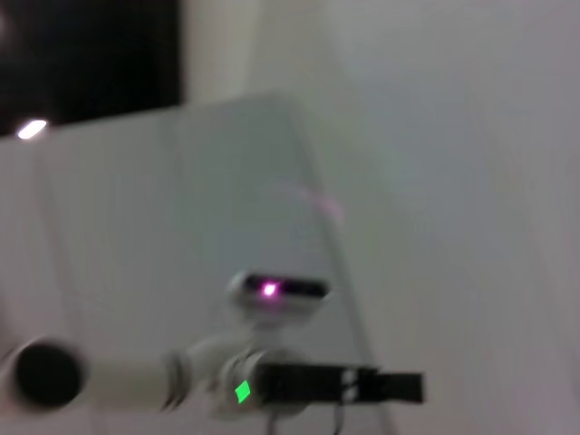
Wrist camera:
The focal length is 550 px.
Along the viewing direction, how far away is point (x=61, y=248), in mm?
Approx. 1185 mm.
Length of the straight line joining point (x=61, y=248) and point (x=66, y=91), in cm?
Approx. 317.8 cm.
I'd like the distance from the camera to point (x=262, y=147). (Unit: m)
Approx. 1.341 m.
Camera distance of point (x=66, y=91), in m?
Approx. 3.981 m.
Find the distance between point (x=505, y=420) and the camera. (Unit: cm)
Approx. 81.7 cm.
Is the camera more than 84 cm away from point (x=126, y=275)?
Yes.
